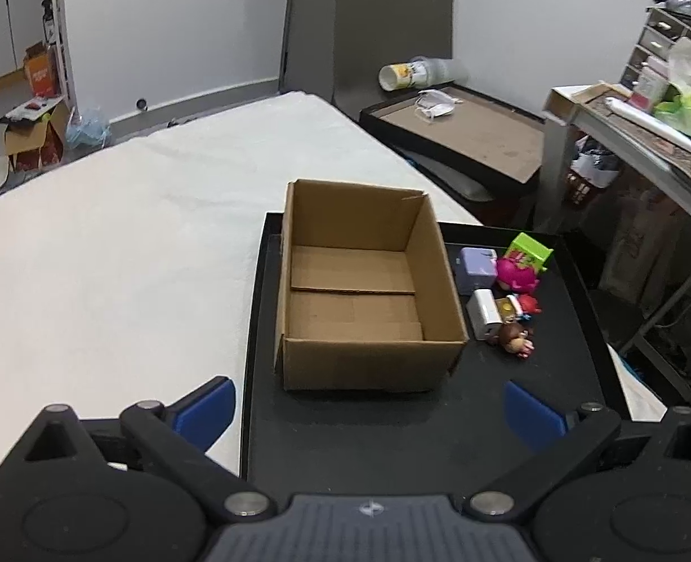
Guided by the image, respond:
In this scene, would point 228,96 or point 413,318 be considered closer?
point 413,318

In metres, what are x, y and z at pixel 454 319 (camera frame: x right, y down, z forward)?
(0.096, 0.034, 0.360)

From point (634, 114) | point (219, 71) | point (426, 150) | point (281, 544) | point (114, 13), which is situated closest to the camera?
point (281, 544)

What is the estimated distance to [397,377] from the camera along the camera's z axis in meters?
0.364

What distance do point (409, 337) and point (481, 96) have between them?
2.705ft

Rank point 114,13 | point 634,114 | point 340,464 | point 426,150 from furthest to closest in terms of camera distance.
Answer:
point 114,13 → point 426,150 → point 634,114 → point 340,464

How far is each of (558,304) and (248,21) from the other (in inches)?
63.34

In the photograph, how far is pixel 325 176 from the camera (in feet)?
2.044

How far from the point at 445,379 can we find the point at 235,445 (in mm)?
221

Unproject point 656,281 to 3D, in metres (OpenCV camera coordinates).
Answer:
(0.621, 0.000, 0.673)

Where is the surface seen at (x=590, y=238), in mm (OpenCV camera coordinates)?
(620, -110, 934)

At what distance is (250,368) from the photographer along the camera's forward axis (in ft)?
1.255

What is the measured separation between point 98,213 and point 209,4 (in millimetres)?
1258

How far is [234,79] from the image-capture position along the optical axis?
1629 mm

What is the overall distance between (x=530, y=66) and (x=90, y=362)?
107.7 cm

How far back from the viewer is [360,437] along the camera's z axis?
1.216 ft

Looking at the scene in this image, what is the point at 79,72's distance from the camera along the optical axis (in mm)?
1168

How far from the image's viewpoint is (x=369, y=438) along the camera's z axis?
14.59 inches

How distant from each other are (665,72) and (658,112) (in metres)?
0.068

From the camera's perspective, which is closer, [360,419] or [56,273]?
[360,419]

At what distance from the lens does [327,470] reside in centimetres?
34.6

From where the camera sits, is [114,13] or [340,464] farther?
[114,13]

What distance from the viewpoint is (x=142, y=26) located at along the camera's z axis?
120.6 cm
